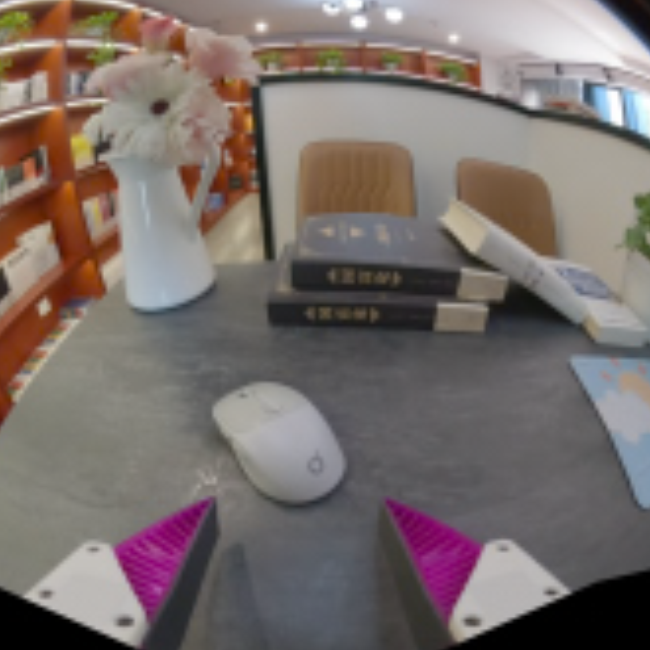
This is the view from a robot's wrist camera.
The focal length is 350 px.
<question>Find the gray tabletop and give the pixel. It may not be in the frame, in which case answer None.</question>
<answer>column 443, row 423</answer>
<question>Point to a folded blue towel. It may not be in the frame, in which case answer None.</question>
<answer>None</answer>
<question>Camera distance of the grey table seen at column 88, row 423? Measure in inches. It may not be in the frame, in which case answer None.</question>
<answer>The depth is 9.6 in.</answer>
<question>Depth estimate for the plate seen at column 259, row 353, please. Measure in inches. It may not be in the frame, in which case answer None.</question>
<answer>None</answer>
